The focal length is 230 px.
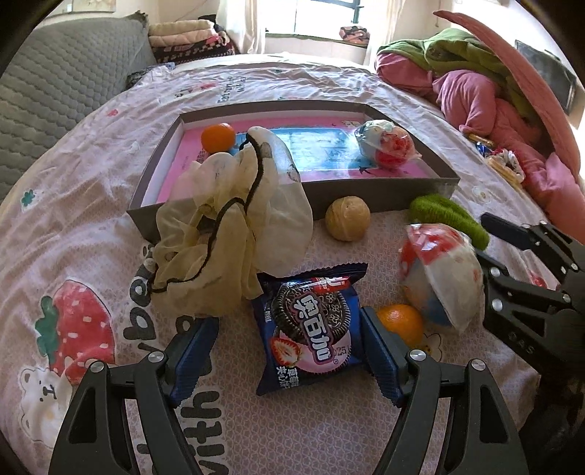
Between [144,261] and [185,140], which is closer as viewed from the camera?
[144,261]

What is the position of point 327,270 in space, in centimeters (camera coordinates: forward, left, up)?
(12.0, -2.1, -1.0)

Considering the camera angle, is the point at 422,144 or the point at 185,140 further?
the point at 185,140

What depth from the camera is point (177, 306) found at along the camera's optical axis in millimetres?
97

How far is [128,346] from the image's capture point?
0.313 ft

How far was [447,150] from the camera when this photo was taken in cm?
31.3

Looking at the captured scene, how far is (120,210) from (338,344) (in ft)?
0.742

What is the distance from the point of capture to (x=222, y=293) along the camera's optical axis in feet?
0.313

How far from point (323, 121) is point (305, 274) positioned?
0.280 m

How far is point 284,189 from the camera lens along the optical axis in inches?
3.86

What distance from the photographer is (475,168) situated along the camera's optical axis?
0.927 ft

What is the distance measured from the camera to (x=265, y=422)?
9.1 centimetres

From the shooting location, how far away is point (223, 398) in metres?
0.098

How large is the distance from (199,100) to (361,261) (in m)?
0.450

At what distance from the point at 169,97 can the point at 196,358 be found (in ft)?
1.836

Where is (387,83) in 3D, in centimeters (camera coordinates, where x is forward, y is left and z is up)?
(67.8, -40.7, 69.5)

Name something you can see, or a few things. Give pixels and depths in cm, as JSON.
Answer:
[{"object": "plastic-wrapped ball", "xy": [439, 274], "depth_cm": 9.5}, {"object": "blue cookie packet", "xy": [311, 325], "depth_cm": 10.1}, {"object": "orange", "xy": [400, 323], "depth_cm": 10.4}, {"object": "tan ball", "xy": [347, 217], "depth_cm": 14.6}, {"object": "cream drawstring pouch", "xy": [234, 234], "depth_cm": 9.0}]

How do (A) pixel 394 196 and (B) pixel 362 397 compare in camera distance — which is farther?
(A) pixel 394 196
